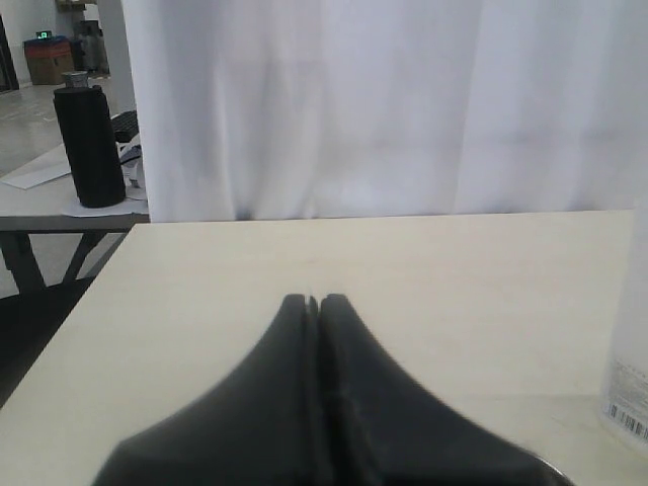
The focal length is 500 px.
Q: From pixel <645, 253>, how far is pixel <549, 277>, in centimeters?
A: 25.6
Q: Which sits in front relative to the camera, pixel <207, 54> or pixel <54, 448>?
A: pixel <54, 448>
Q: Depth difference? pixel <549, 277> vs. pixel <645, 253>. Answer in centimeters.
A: 24.7
